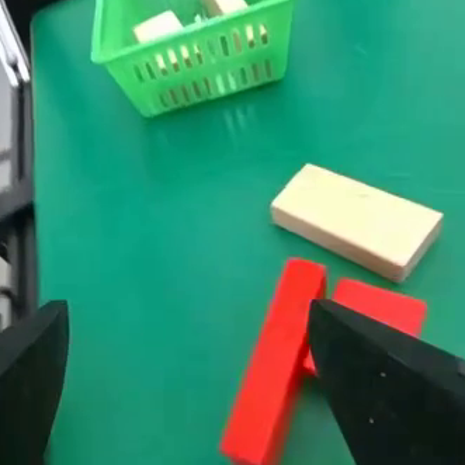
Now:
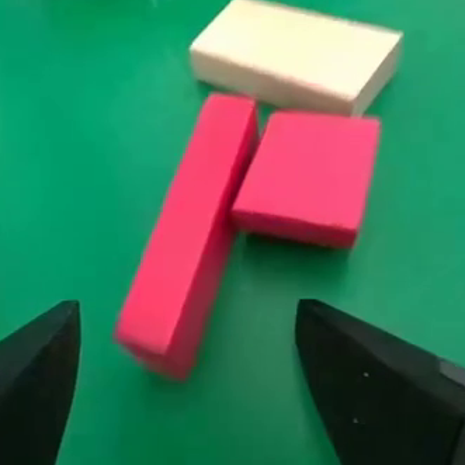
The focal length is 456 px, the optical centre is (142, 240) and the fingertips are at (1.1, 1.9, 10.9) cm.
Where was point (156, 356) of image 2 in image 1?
out of view
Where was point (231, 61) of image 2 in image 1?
[303, 219]
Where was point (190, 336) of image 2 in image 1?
[277, 456]
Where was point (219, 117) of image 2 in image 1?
[298, 278]
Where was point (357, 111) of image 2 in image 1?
[407, 273]
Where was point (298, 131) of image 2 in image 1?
[360, 294]
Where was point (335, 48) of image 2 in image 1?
[388, 220]
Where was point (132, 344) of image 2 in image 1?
[234, 456]
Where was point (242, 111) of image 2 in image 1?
[315, 275]
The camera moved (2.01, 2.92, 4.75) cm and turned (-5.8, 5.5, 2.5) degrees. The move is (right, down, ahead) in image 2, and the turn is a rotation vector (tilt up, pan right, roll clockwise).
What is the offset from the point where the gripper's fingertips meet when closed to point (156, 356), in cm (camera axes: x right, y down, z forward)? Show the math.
In image 1: out of view, so can't triangulate
Depth ≈ 10.3 cm
Right of the camera = (x - centre x) * depth / focal length = (156 - 142) * 10.3 / 456 = 0.3 cm
Down from the camera = (y - centre y) * depth / focal length = (356 - 240) * 10.3 / 456 = 2.6 cm
Offset = (right, down, depth) - fingertips = (0.3, 2.6, 10.3) - (1.1, 1.9, 10.9) = (-0.8, 0.7, -0.6) cm
Is that point where the fingertips would close? yes
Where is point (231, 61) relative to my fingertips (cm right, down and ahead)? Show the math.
In image 1: (303, 219)
Lens distortion: small
Corrected for the turn = (303, 219) rotated by (5.8, -5.5, -2.5) degrees = (255, 168)
Shift in y = 168 - 61 = 107 px
Pixels from centre = 168 - 240 = -72 px
Depth = (focal length * move down - pixels from centre * move ahead) / shift = (456 * 2.92 - (-72) * 4.75) / 107 = (1331.52 - (-342)) / 107 = 1673.52 / 107 = 15.6 cm
Right of the camera = (x - centre x) * depth / focal length = (231 - 142) * 15.6 / 456 = 3.0 cm
Down from the camera = (y - centre y) * depth / focal length = (61 - 240) * 15.6 / 456 = -6.1 cm
Offset = (right, down, depth) - fingertips = (3.0, -6.1, 15.6) - (1.1, 1.9, 10.9) = (1.9, -8.0, 4.7) cm
Is that point where the fingertips would close? no
